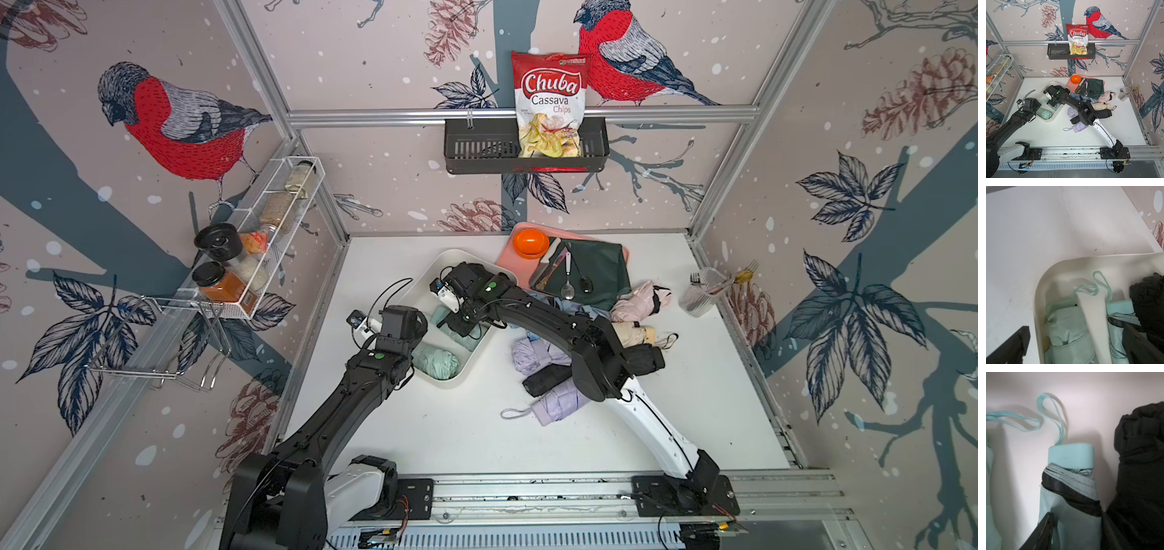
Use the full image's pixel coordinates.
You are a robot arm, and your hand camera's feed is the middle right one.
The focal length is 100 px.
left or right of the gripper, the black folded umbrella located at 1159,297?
Right
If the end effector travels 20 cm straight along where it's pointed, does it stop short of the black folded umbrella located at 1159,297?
No
